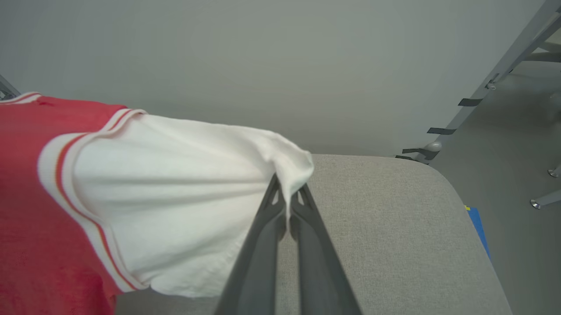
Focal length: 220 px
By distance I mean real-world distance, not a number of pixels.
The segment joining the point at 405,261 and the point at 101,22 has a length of 0.648 m.
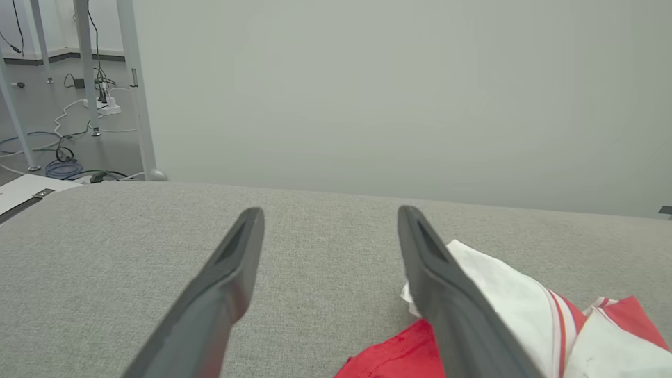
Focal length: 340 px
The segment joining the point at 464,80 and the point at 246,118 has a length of 0.419 m.
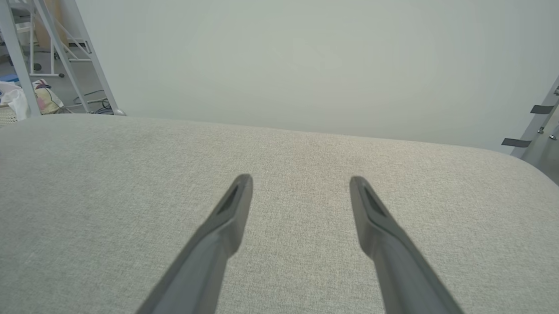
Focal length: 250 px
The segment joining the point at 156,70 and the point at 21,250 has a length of 0.579 m.
